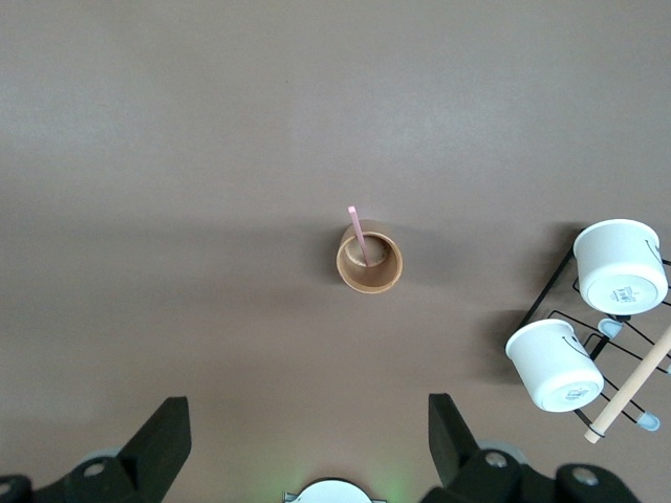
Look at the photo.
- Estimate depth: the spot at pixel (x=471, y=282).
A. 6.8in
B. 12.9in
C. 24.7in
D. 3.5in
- C. 24.7in
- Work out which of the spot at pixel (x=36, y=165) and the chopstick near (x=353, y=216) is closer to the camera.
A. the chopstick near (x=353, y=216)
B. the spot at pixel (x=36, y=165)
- A. the chopstick near (x=353, y=216)
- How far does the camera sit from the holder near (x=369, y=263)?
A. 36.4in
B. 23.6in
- B. 23.6in
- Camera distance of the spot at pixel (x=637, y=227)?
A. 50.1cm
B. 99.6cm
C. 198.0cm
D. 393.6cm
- A. 50.1cm
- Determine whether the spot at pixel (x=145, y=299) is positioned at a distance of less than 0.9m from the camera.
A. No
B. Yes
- B. Yes
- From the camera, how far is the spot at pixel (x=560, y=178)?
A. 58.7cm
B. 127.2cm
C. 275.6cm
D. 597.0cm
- A. 58.7cm
